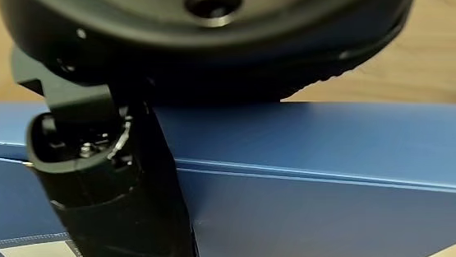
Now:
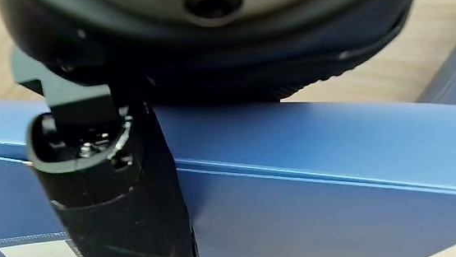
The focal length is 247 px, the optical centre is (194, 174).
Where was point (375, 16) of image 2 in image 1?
on the gripper
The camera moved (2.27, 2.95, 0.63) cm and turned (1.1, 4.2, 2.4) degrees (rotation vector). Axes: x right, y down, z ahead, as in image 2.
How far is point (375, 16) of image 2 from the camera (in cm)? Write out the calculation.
In image 1: it moves with the camera, so can't triangulate
Estimated depth ≈ 5.0 cm
